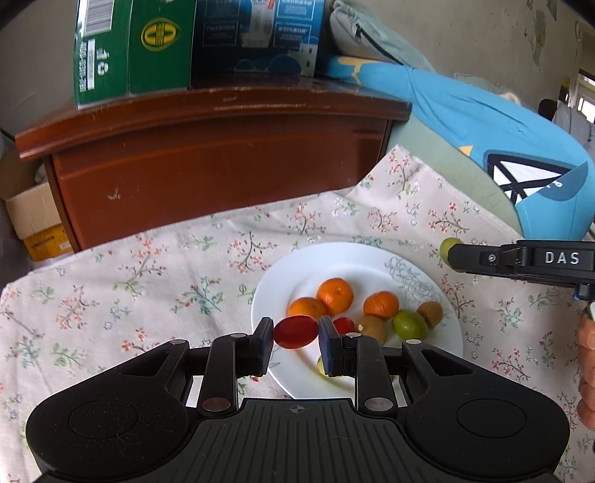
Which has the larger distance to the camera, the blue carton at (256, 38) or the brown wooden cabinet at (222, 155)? The blue carton, by depth.
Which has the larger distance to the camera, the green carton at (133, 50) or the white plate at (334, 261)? The white plate, by depth.
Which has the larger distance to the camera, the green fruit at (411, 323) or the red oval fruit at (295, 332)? The green fruit, by depth.
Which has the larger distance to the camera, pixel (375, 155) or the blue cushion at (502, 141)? Pixel (375, 155), by depth.
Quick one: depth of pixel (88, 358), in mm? Its depth is about 180 millimeters.
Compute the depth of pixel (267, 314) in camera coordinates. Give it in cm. 23.3 centimeters.
